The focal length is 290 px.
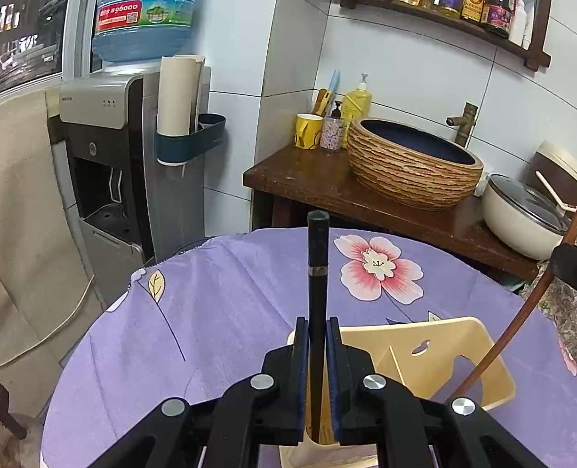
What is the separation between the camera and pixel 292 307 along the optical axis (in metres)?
0.360

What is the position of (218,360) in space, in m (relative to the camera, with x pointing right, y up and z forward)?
(-0.078, -0.135, 0.286)

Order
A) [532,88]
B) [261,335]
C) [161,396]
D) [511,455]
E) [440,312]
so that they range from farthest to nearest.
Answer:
[532,88], [440,312], [261,335], [161,396], [511,455]

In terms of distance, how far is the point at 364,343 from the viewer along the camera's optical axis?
0.166 metres

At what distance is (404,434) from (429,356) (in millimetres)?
158

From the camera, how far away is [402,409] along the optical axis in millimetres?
61

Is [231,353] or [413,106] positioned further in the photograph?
[413,106]

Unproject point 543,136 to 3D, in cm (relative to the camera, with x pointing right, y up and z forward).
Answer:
(90.3, 37.6, 69.5)

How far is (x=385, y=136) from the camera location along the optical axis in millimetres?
836

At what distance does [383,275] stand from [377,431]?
39.7cm

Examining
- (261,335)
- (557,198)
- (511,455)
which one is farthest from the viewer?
(557,198)

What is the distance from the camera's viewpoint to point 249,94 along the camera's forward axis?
66.4 centimetres

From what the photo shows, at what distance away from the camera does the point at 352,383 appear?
0.078 m

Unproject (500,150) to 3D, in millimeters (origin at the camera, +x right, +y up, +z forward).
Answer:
(747, 318, 801)

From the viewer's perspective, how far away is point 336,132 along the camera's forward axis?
34.71 inches

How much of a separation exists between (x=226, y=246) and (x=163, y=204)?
0.363 meters

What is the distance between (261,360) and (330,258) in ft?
0.676

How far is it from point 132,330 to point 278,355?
279 millimetres

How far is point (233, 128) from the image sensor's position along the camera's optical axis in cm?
72.7

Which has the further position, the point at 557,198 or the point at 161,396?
the point at 557,198

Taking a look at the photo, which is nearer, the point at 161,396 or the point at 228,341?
the point at 161,396

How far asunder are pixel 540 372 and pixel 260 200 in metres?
0.793

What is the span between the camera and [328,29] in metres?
0.835
